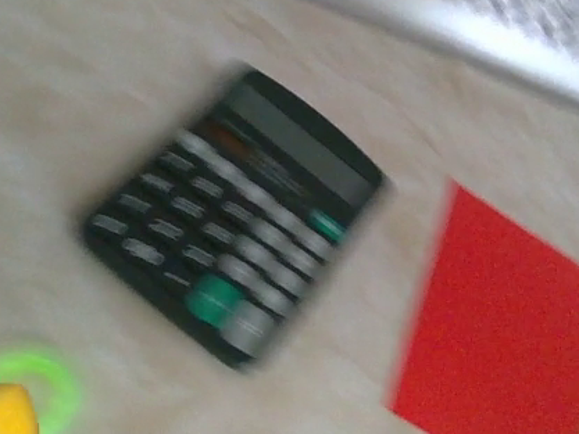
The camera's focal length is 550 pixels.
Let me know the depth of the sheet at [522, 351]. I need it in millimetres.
About 360 mm from the camera.
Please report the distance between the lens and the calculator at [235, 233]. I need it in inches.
Roughly 11.6 in from the viewpoint.
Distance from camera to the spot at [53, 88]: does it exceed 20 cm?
yes
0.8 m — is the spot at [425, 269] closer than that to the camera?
yes
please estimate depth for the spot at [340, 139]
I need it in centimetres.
It's roughly 32.6 cm from the lens.
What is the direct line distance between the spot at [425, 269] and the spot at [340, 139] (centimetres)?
I'd say 10.7 cm.
